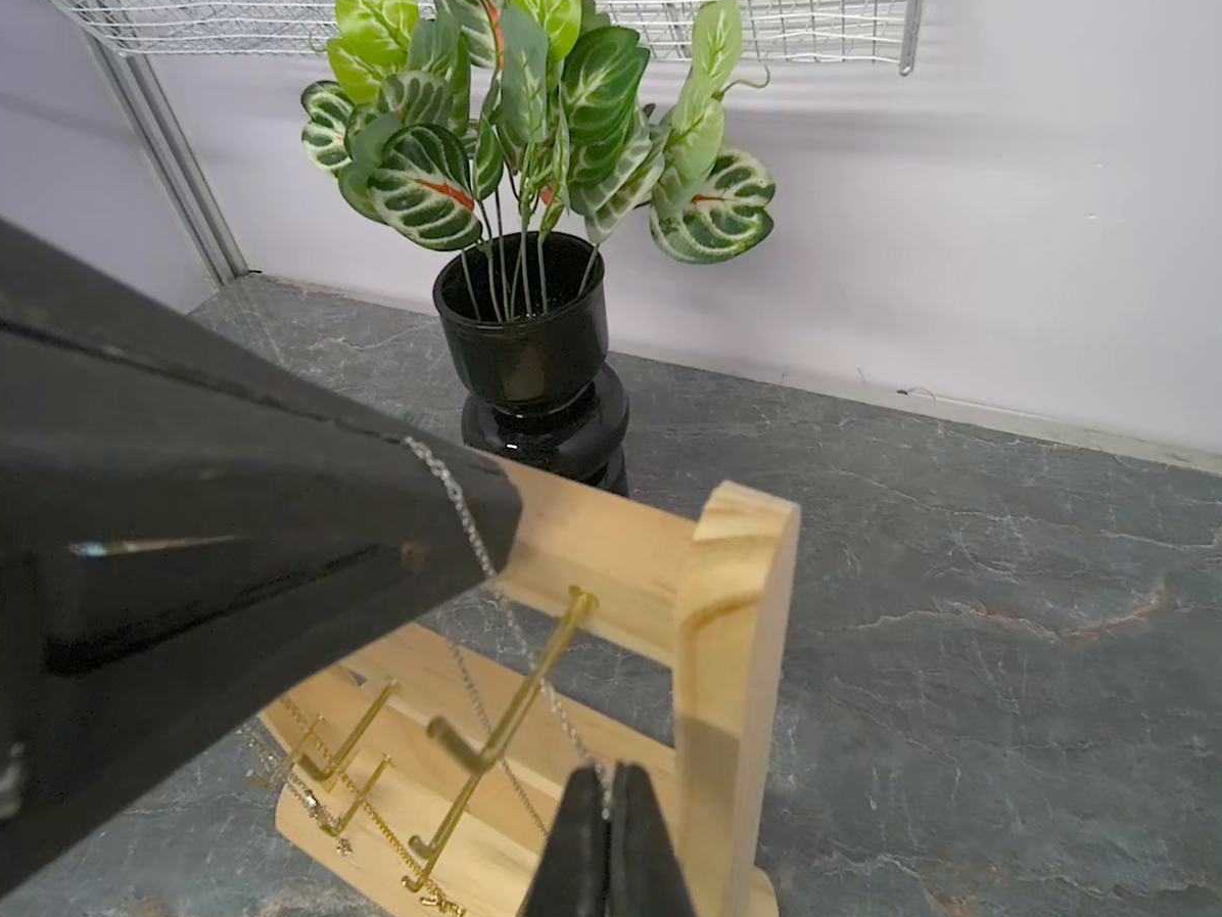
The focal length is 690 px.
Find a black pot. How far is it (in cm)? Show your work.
Location: (549, 398)
Edges: (463, 382), (605, 358)
Size in the image = sqrt((605 - 463)^2 + (382 - 358)^2) = 144 px
Real size ≈ 7.7 cm
Depth = focal length * real size / size in the image = 690 * 7.7 / 144 = 36.9 cm
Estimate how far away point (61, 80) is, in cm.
64.8
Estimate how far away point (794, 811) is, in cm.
33.6
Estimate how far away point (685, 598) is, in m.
0.097
